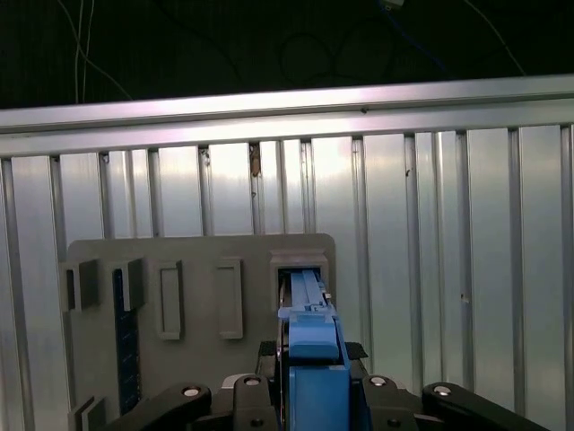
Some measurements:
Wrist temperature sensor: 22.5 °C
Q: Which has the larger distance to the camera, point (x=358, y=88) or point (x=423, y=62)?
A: Between point (x=358, y=88) and point (x=423, y=62), the greater distance from the camera belongs to point (x=423, y=62).
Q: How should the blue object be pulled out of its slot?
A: Grip it firmly and pull it straight out.
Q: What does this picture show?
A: A robot gripper's dark fingers are around a blue object at a grey slotted holder, which lies on a ribbed silver metal surface.
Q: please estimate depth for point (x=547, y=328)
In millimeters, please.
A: The distance from the camera to point (x=547, y=328) is 276 mm.
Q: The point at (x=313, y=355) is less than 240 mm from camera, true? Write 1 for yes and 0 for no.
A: 1
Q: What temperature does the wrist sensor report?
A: 22.5 °C
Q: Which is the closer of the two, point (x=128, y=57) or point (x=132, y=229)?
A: Between point (x=128, y=57) and point (x=132, y=229), the one closer to the camera is point (x=132, y=229).
